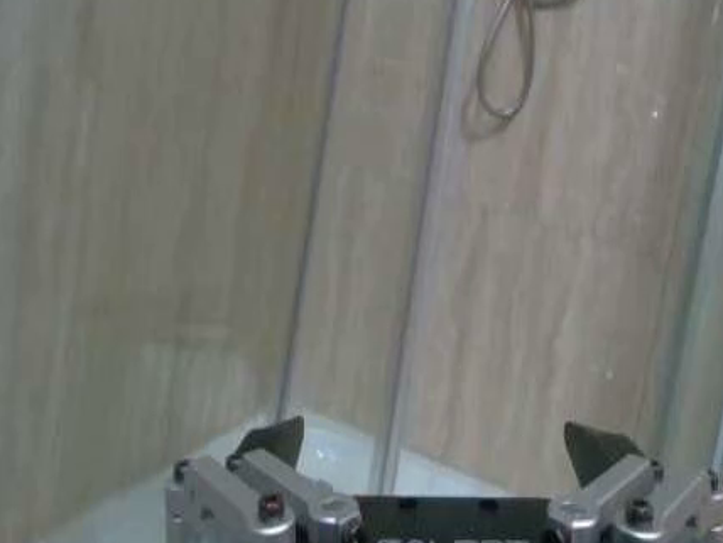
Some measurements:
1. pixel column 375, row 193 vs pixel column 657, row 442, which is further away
Pixel column 657, row 442
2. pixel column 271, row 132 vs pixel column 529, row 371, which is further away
Pixel column 529, row 371
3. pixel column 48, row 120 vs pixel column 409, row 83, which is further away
Pixel column 48, row 120
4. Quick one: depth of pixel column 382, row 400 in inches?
19.4 inches
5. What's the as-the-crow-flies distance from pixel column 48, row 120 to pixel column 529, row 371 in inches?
37.6 inches
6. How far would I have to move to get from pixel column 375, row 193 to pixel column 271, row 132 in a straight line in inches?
4.1 inches
